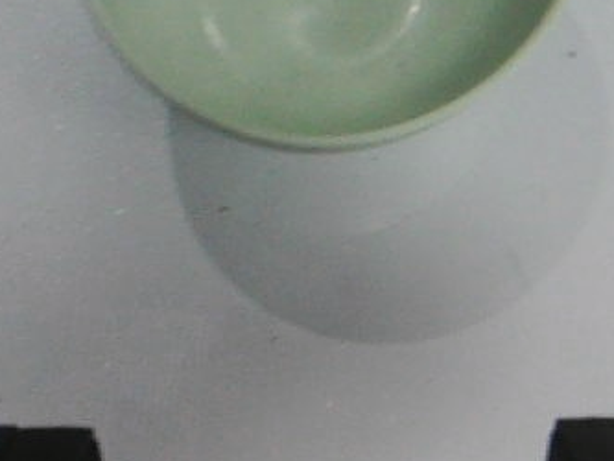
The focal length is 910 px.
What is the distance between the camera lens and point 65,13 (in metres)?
0.298

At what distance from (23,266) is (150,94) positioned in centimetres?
6.7

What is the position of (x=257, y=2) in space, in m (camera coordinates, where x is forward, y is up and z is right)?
(0.297, 0.074, -0.016)

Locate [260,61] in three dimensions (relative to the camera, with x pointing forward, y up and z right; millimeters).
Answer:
(293, 54, -15)

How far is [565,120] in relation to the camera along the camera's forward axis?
286 mm

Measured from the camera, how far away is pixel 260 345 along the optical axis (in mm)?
275

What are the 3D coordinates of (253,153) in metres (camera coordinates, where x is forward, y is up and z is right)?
(0.287, 0.024, -0.017)

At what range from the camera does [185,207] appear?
0.284m

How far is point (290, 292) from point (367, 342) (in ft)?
0.092

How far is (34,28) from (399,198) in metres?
0.131

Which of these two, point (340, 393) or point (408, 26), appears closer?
point (340, 393)

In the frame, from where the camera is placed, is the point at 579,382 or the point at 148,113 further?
the point at 148,113

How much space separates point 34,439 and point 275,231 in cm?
18.2

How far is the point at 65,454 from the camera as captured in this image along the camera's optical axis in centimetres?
10.0

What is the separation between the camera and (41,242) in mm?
283

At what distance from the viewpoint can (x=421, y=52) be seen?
29.0cm

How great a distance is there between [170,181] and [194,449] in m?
0.083

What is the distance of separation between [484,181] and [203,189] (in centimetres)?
8.8

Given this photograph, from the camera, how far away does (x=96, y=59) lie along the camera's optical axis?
0.966 feet

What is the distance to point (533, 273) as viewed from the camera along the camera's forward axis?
276 millimetres
